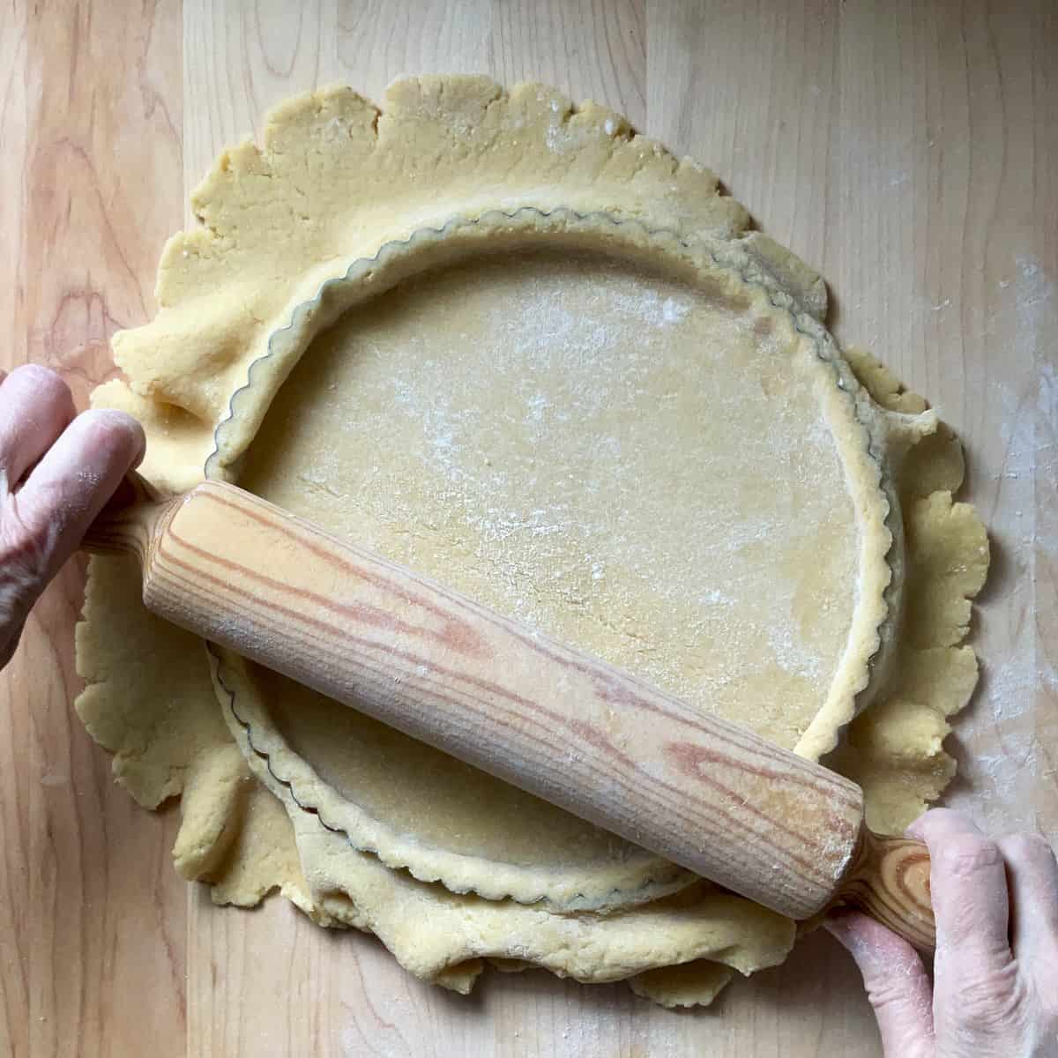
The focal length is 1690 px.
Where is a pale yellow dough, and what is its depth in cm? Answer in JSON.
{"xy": [534, 496], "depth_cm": 62.9}
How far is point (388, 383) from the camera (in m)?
0.635
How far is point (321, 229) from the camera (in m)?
0.639
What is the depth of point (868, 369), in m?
0.650
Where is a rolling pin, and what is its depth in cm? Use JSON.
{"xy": [517, 704], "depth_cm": 55.3}
